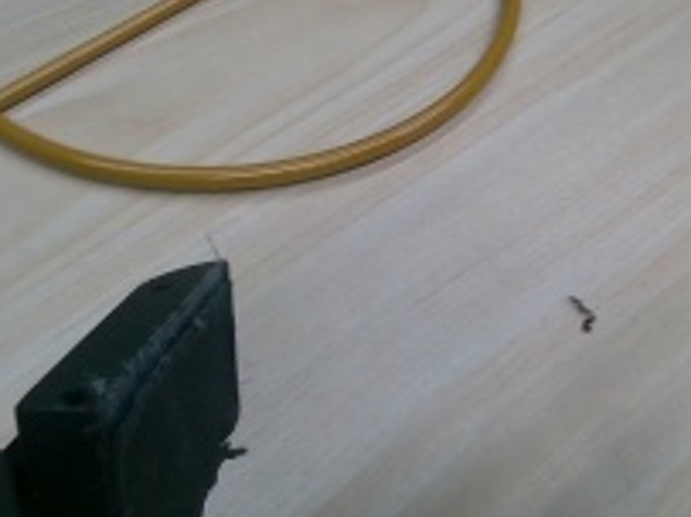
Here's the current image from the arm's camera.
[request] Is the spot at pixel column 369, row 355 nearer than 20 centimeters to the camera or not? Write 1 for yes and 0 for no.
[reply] 1
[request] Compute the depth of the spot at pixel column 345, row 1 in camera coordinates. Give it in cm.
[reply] 20.8 centimeters.
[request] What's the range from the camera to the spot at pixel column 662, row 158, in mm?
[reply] 175 millimeters.
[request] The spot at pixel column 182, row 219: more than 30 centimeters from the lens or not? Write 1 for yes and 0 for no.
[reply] 0
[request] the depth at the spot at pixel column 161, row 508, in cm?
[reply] 7.6 centimeters.
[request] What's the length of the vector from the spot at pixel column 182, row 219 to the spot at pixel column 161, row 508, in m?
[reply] 0.098 meters.
